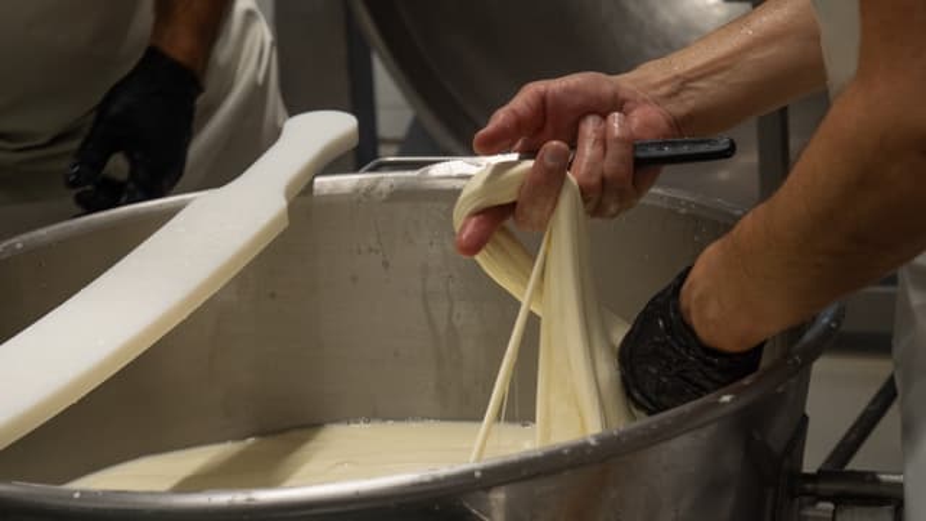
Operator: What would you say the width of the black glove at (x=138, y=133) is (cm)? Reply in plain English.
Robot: About 11 centimeters.
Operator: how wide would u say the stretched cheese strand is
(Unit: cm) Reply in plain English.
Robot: Somewhere near 8 centimeters.
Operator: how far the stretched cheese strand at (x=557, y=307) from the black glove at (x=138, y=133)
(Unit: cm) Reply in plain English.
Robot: Approximately 62 centimeters.
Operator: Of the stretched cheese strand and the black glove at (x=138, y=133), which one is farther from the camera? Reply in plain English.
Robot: My answer is the black glove.
